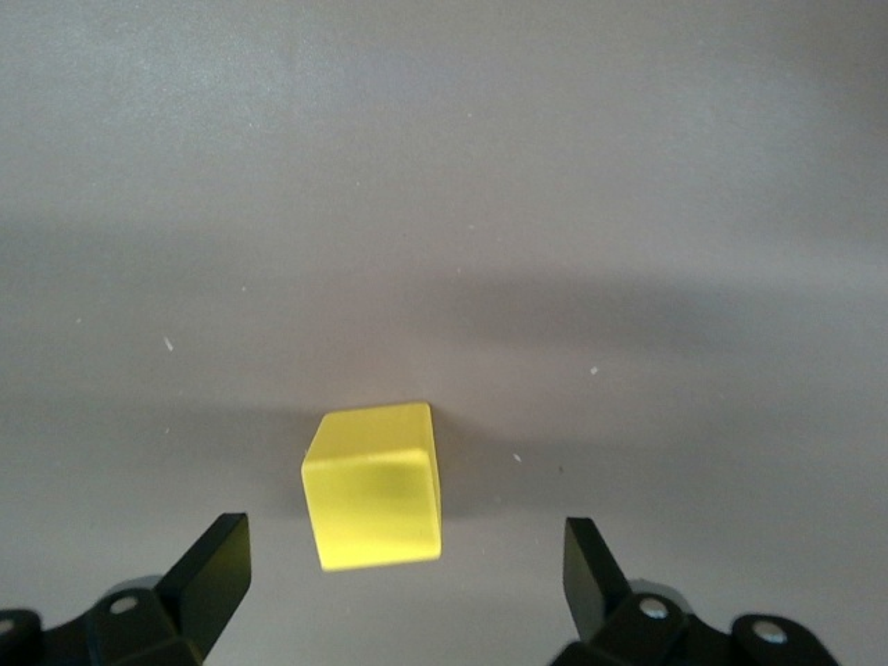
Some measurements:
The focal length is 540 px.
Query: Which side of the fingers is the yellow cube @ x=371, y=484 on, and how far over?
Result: Left: 1.8 centimetres.
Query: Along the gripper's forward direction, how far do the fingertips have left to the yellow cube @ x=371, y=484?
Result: 4.3 centimetres.
